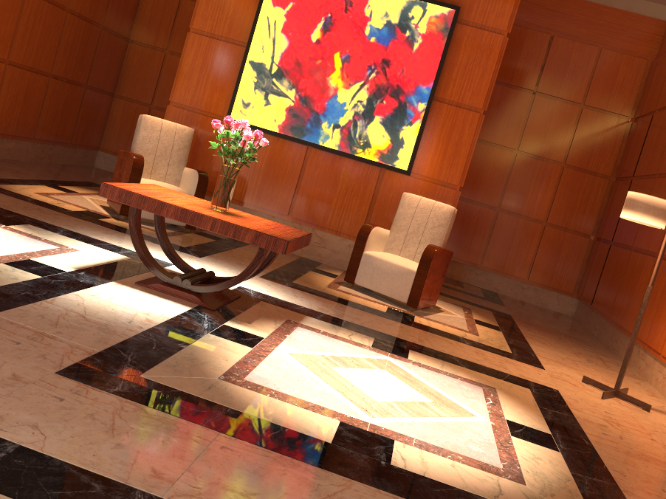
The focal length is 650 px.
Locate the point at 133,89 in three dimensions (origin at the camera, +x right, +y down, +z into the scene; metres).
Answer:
(-2.84, -2.27, 9.25)

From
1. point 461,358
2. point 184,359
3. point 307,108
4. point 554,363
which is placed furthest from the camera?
point 307,108

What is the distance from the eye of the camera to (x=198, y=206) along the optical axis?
403cm

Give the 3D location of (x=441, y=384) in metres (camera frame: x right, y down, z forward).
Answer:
(0.61, 0.76, 3.73)

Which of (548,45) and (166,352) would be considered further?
(548,45)

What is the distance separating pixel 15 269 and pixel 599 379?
4.21 metres

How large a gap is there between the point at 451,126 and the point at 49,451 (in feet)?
17.4

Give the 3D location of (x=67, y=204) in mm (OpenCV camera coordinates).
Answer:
(-2373, -409, 5894)

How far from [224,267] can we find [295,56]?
8.53 ft

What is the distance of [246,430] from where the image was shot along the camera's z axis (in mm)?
2434

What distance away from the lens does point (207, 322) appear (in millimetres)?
3608

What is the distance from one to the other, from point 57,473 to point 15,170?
5.94 m

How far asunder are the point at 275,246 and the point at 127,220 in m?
2.75

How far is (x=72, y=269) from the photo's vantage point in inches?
152

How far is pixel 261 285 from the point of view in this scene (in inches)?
194

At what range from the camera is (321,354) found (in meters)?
3.64

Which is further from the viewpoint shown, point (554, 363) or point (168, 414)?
point (554, 363)

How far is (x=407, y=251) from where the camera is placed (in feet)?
19.9

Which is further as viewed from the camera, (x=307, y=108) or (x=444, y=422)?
(x=307, y=108)

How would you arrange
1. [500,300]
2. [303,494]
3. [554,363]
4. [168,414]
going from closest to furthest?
1. [303,494]
2. [168,414]
3. [554,363]
4. [500,300]

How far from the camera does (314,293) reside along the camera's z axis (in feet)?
17.1

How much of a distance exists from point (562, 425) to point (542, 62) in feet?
19.7

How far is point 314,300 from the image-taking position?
16.3 feet
